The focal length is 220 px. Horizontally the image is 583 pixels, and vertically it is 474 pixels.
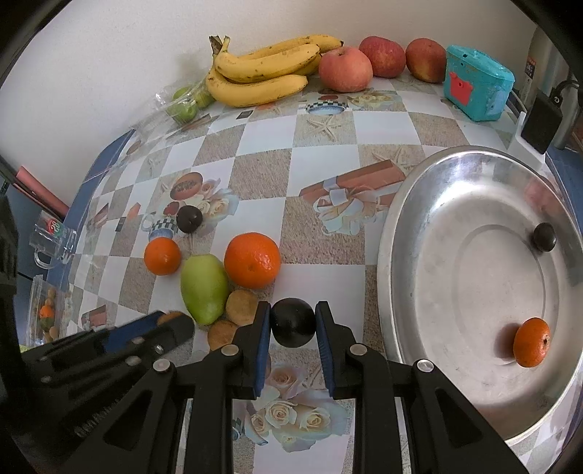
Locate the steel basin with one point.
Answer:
(474,387)

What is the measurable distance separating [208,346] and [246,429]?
7.3cm

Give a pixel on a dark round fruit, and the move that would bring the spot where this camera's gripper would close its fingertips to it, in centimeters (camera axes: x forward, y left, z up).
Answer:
(292,327), offset (-2.3, 0.0, -0.1)

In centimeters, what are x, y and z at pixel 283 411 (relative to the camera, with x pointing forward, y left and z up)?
(12.5, 0.5, -11.1)

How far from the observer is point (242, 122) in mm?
257

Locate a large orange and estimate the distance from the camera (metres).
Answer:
[252,259], 0.142 metres

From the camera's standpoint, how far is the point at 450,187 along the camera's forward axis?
142 millimetres

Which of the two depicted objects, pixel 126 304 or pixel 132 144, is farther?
pixel 132 144

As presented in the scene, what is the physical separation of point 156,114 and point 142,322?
353 millimetres

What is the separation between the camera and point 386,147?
0.603ft

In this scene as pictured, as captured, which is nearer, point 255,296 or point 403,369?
point 403,369

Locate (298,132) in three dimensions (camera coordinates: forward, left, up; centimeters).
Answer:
(22.0, -0.9, 12.9)

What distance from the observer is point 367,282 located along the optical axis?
147 mm

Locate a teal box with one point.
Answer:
(477,82)

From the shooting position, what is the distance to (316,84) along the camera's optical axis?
10.43 inches

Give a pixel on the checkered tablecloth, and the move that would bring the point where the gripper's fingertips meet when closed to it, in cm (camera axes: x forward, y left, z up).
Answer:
(262,175), offset (8.0, 2.8, 11.0)

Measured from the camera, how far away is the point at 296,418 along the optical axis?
121 millimetres

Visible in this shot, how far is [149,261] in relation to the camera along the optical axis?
6.91 inches

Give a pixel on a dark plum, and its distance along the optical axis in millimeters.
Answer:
(190, 219), 195 millimeters

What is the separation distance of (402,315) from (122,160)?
1.800ft

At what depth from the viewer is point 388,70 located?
0.219 metres

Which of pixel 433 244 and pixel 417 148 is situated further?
pixel 417 148

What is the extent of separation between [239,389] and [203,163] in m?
0.255
